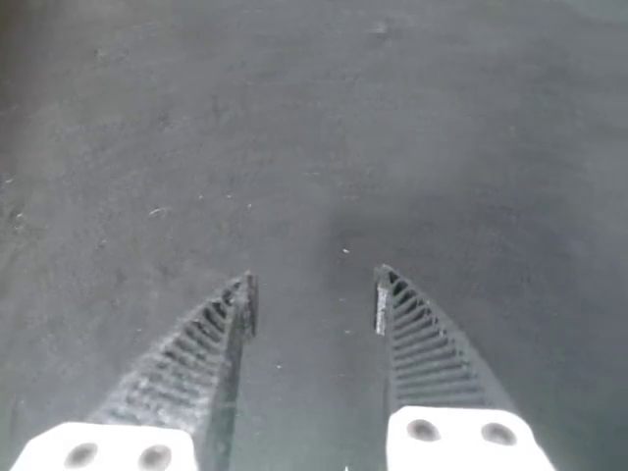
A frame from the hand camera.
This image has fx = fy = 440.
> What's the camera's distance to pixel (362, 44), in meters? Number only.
0.175
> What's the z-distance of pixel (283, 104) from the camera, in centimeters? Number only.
17.3
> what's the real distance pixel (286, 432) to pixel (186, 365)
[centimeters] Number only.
8.4
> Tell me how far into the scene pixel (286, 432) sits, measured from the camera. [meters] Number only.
0.163
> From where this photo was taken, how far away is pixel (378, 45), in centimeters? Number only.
17.5
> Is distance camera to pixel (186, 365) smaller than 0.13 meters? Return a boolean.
True
